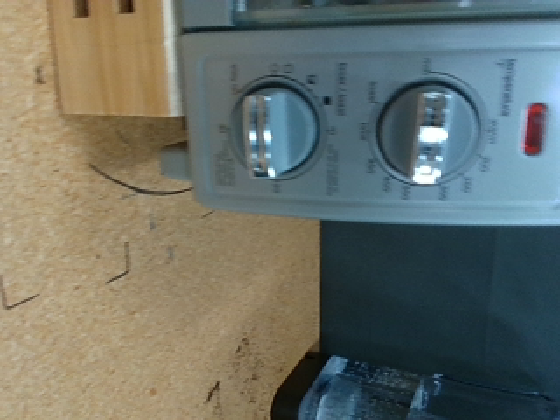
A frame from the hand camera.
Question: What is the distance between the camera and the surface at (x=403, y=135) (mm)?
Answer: 199 millimetres

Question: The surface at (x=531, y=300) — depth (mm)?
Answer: 551 millimetres

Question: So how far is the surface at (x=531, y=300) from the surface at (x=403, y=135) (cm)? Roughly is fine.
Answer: 42 centimetres

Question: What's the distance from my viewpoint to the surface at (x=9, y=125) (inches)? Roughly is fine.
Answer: 9 inches

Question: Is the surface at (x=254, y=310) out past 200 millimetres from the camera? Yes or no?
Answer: yes

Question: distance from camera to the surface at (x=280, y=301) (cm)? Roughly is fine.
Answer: 54 centimetres

